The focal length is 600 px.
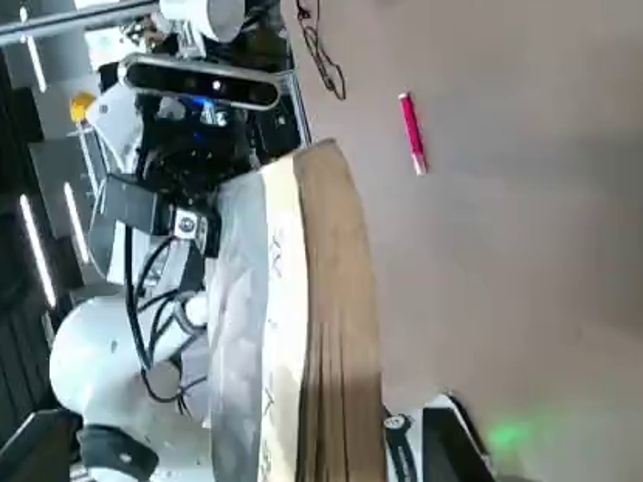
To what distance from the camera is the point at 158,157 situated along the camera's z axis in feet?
1.481

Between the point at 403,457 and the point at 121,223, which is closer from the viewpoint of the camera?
the point at 121,223

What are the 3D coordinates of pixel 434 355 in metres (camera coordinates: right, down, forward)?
(0.208, 0.211, 1.146)

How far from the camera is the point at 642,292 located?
1.861ft

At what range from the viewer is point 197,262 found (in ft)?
1.514

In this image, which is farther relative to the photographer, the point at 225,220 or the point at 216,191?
the point at 216,191

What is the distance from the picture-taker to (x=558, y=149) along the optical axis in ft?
2.052

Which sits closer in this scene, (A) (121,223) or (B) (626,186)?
(A) (121,223)

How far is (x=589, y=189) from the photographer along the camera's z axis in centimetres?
59.6

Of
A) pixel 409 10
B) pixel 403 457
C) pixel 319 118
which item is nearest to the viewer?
pixel 409 10

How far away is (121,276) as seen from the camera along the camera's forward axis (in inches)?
18.60

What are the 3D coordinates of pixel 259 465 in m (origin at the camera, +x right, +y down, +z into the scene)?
(-0.020, 0.071, 0.194)

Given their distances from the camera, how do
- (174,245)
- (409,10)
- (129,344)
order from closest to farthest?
(174,245)
(129,344)
(409,10)

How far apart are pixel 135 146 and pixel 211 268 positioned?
0.142m

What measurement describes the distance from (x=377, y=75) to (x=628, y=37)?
59.3 cm

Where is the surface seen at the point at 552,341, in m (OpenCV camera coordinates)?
(0.273, 0.119, 0.739)

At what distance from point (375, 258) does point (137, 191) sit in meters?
0.992

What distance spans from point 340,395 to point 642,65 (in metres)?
0.449

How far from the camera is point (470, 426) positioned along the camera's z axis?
106.7 cm

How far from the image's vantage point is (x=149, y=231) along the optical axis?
0.398m

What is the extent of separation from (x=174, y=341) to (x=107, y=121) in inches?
10.05

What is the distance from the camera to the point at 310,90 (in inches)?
60.06

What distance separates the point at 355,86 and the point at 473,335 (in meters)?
0.532
